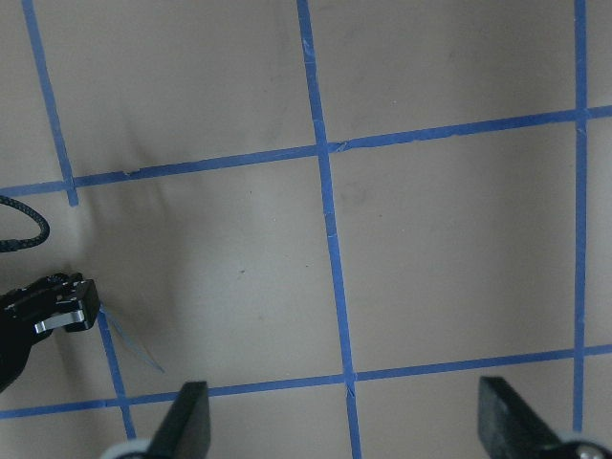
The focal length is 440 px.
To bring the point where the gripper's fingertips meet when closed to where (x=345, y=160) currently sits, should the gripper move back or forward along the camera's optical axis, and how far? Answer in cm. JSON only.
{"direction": "forward", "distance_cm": 25.9}

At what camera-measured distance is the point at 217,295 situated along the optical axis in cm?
45.3

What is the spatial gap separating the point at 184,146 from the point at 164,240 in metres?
0.095

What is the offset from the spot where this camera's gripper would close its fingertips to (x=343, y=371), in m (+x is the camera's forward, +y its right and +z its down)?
(0.309, 0.026, 0.092)

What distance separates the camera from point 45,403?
19.11 inches

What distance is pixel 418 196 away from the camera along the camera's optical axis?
42.5 cm

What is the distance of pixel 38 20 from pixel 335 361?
1.410 ft

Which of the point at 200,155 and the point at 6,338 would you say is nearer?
the point at 6,338

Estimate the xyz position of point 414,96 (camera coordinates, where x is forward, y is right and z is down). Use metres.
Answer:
(0.405, 0.097, -0.121)

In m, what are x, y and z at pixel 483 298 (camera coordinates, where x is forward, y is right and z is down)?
(0.447, 0.176, 0.070)

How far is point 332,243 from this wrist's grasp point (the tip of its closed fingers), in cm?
28.1

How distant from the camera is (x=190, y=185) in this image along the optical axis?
42.8 centimetres

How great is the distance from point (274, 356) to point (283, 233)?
0.133 metres

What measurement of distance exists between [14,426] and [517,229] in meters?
0.578

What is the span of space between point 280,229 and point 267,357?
0.139 meters

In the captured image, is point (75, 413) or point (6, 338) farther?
point (75, 413)

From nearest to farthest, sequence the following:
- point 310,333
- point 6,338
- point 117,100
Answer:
point 6,338
point 117,100
point 310,333

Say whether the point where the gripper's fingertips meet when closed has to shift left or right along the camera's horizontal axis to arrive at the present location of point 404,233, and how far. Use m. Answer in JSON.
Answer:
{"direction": "right", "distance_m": 0.082}

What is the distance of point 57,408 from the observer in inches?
19.15

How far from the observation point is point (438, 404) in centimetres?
47.6

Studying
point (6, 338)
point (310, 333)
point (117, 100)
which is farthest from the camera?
point (310, 333)

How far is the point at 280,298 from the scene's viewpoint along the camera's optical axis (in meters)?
0.452

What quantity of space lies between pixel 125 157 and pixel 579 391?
1.714ft

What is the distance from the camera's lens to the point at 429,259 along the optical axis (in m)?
0.439

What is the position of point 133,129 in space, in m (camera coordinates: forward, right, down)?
(0.417, -0.164, -0.094)

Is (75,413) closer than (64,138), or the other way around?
(64,138)

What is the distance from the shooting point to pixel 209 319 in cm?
45.9
